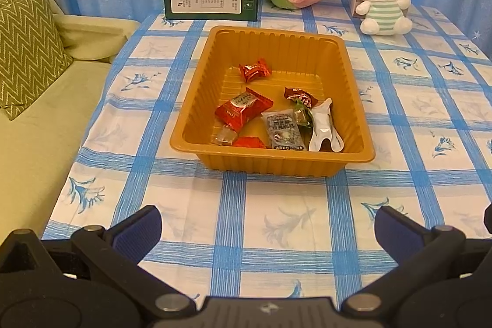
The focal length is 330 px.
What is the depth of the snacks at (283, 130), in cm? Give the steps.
Real size: about 4.0 cm
Edges: (268, 135), (299, 127)
Apparent size = sqrt((299 - 268)^2 + (135 - 127)^2) = 32 px
Distance from the camera = focal length * real size / apparent size = 330 * 4.0 / 32 = 41.2 cm
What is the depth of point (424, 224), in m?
0.337
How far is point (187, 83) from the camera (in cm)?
50.0
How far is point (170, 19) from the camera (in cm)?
66.1
